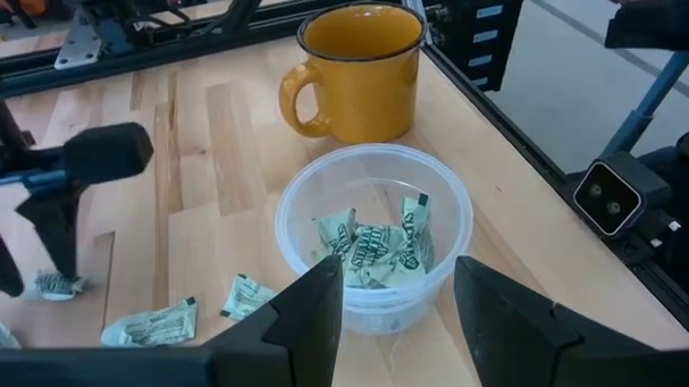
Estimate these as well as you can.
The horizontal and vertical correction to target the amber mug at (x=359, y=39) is 1.8 cm to the left and 8.8 cm up.
